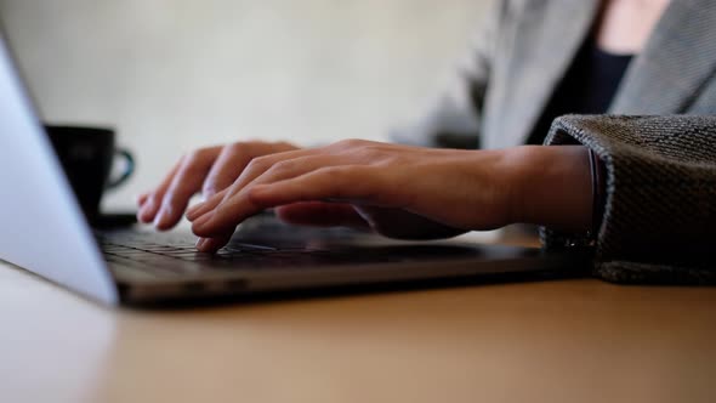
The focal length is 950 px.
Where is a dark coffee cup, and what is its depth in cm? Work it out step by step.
Location: (89, 162)
Edges: (72, 126), (98, 215)
Apparent span = sqrt((98 - 72)^2 + (215 - 126)^2) = 93 px
Real span ≈ 7.0 cm
Distance from the camera = focal length * real span / apparent span = 950 * 7.0 / 93 = 71.5 cm
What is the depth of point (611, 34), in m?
0.931
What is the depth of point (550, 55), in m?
0.936
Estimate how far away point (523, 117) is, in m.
0.931
